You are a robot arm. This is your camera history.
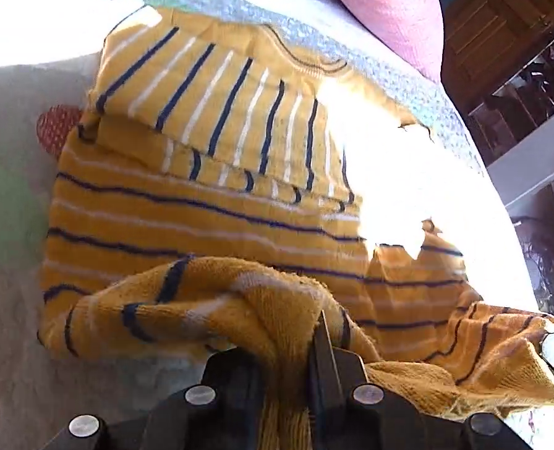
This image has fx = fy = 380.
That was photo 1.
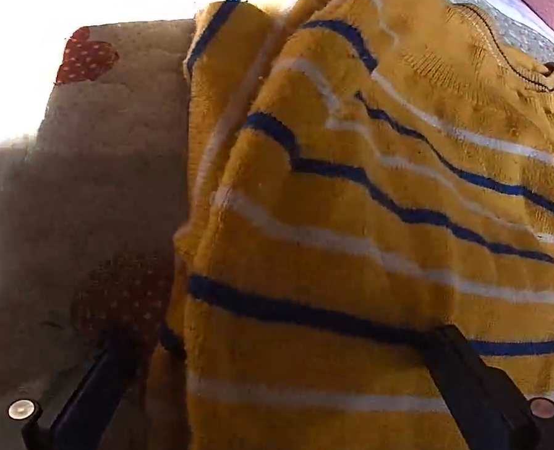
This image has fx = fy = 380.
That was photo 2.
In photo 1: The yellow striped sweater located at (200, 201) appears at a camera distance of 10.3 inches.
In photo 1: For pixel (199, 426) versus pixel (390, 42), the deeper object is pixel (390, 42).
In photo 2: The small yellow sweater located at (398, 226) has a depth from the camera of 4.5 inches.
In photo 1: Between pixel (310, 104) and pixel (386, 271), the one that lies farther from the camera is pixel (310, 104).
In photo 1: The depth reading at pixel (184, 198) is 10.1 inches.
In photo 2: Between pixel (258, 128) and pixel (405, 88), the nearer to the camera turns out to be pixel (258, 128).
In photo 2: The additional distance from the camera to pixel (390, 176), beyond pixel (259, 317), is 1.4 inches.
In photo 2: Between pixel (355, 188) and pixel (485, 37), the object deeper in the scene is pixel (485, 37).
